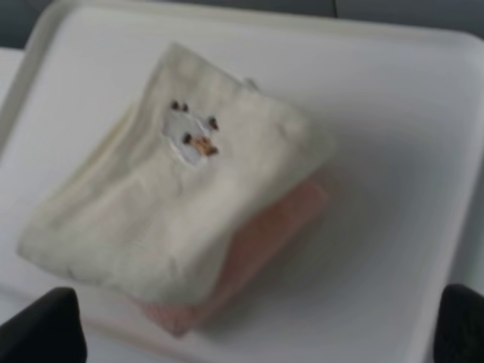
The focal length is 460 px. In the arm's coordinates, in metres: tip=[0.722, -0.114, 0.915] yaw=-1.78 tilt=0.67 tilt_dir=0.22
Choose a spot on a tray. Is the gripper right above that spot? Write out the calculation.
Tray: at (352, 295)
Going straight down, the gripper lands at: (332, 285)
Error right in the picture ≈ 0.013 m
Error up in the picture ≈ -0.007 m
Picture right, in the arm's axes = (cos(yaw), sin(yaw)) = (cos(-1.78), sin(-1.78)) = (-0.208, -0.978)
Picture up, in the arm's axes = (-sin(yaw), cos(yaw)) = (0.978, -0.208)
Move = error right × picture right + error up × picture up = 0.013 × (-0.208, -0.978) + (-0.007) × (0.978, -0.208) = (-0.010, -0.011) m
Goal = tip + move = (0.722, -0.114) + (-0.010, -0.011) = (0.712, -0.125) m
Length of the move = √((-0.010)² + (-0.011)²) = 0.015 m
Lined up (within 0.02 m)? 0.015 < 0.02, so yes
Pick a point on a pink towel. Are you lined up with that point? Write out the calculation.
Pink towel: at (262, 237)
Going straight down, the gripper lands at: (332, 285)
Error right in the picture ≈ -0.036 m
Error up in the picture ≈ 0.029 m
Picture right, in the arm's axes = (cos(yaw), sin(yaw)) = (cos(-1.78), sin(-1.78)) = (-0.208, -0.978)
Picture up, in the arm's axes = (-sin(yaw), cos(yaw)) = (0.978, -0.208)
Move = error right × picture right + error up × picture up = -0.036 × (-0.208, -0.978) + 0.029 × (0.978, -0.208) = (0.036, 0.029) m
Goal = tip + move = (0.722, -0.114) + (0.036, 0.029) = (0.758, -0.085) m
Length of the move = √(0.036² + 0.029²) = 0.046 m
Lined up (within 0.02 m)? 0.046 ≥ 0.02, so no
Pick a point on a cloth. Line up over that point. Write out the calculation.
Cloth: at (174, 234)
Going straight down, the gripper lands at: (332, 285)
Error right in the picture ≈ -0.077 m
Error up in the picture ≈ 0.029 m
Picture right, in the arm's axes = (cos(yaw), sin(yaw)) = (cos(-1.78), sin(-1.78)) = (-0.208, -0.978)
Picture up, in the arm's axes = (-sin(yaw), cos(yaw)) = (0.978, -0.208)
Move = error right × picture right + error up × picture up = -0.077 × (-0.208, -0.978) + 0.029 × (0.978, -0.208) = (0.044, 0.069) m
Goal = tip + move = (0.722, -0.114) + (0.044, 0.069) = (0.766, -0.045) m
Length of the move = √(0.044² + 0.069²) = 0.082 m
Lined up already (within 0.02 m)? 0.082 ≥ 0.02, so no
